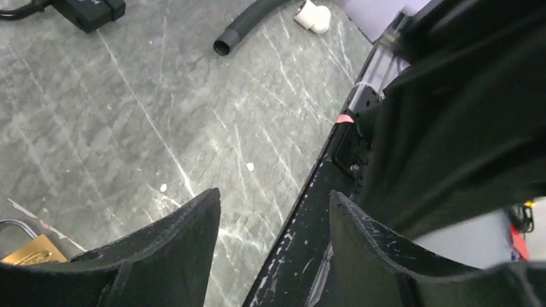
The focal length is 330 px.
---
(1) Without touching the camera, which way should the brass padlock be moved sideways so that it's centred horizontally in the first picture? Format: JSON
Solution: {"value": "right"}
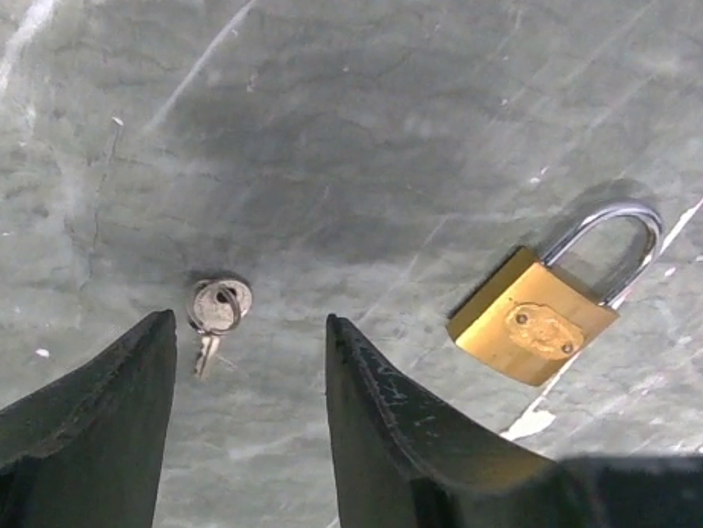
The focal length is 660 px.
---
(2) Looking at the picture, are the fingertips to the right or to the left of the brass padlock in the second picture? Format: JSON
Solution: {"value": "left"}
